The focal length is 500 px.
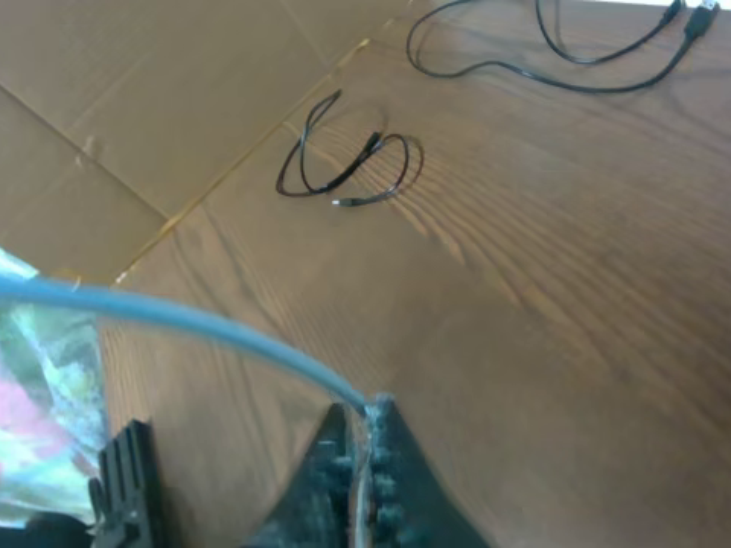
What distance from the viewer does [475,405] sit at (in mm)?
385

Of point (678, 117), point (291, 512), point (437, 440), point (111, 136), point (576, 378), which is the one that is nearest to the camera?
point (291, 512)

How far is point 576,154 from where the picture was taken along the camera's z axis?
0.473 m

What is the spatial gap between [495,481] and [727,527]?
12.9 centimetres

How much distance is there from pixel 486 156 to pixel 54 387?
0.869 m

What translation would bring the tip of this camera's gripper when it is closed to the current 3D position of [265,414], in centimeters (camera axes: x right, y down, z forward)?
(-9.6, 10.7, 39.7)

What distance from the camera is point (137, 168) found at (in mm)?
776

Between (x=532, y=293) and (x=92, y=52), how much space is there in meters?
0.669

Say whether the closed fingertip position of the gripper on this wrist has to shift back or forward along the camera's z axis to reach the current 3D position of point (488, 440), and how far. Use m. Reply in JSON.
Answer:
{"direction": "forward", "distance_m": 0.271}

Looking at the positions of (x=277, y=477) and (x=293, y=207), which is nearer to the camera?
(x=277, y=477)

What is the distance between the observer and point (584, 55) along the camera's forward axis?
21.50 inches

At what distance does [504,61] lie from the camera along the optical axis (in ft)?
2.014

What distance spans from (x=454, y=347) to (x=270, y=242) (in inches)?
12.96

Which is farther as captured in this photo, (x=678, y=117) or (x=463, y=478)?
(x=678, y=117)

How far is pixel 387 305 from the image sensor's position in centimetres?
48.9

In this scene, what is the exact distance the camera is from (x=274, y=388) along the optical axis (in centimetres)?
50.5

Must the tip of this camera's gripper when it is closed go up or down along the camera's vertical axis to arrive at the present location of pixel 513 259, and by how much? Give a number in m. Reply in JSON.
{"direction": "up", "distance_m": 0.047}

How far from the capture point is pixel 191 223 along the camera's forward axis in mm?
818

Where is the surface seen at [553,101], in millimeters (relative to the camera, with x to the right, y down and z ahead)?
(199, -184, 529)

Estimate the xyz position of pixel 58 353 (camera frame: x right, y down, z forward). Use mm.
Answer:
(-558, 145, 873)

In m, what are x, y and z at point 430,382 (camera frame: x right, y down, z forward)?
(0.054, 0.091, 0.417)

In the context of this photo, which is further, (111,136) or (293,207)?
(111,136)

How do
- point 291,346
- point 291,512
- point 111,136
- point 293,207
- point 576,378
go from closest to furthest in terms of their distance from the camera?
point 291,512, point 576,378, point 291,346, point 293,207, point 111,136

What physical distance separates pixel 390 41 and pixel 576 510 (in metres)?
0.728

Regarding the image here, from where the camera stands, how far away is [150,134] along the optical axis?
2.493 feet

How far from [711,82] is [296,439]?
487 mm

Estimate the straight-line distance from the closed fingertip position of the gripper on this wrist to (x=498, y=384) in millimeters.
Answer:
313
